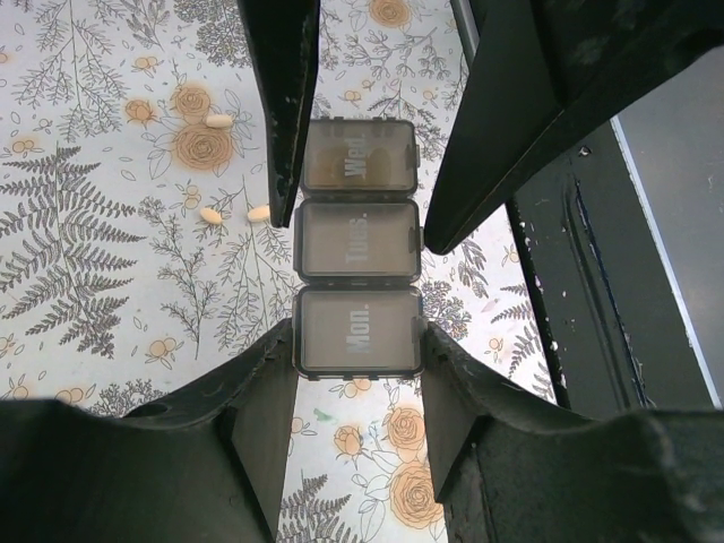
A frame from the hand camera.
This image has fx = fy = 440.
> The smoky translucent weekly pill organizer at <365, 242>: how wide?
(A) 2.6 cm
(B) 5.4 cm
A
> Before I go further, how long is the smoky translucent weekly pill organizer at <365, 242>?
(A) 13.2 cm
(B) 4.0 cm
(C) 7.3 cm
B
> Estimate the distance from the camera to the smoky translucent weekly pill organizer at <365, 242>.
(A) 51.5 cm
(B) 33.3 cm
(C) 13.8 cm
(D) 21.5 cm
C
